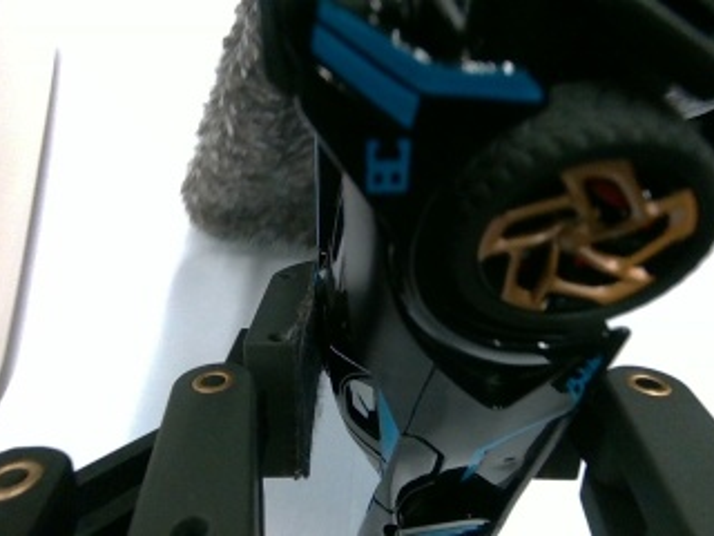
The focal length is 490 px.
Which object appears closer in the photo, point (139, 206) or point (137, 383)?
point (137, 383)

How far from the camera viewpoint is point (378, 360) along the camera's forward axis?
0.226ft

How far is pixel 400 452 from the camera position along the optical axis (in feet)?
0.254

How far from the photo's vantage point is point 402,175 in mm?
47

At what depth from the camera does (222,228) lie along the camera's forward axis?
0.628 ft

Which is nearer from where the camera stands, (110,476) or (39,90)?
(110,476)

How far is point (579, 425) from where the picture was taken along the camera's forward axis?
7.3cm

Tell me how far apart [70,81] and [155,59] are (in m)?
0.045

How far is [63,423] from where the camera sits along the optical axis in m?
0.161

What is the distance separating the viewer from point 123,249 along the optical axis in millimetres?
198

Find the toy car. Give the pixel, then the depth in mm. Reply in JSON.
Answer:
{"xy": [465, 278], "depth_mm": 52}

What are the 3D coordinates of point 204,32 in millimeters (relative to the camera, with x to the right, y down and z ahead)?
(-87, -134, 274)

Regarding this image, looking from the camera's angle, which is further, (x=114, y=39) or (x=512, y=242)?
(x=114, y=39)

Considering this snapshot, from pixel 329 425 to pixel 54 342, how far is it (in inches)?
4.17

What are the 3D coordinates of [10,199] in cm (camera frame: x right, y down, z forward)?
(-13.3, -2.6, 18.4)

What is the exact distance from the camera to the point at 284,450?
75 millimetres

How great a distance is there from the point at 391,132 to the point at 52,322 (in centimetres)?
18.2

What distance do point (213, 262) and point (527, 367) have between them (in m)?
0.155
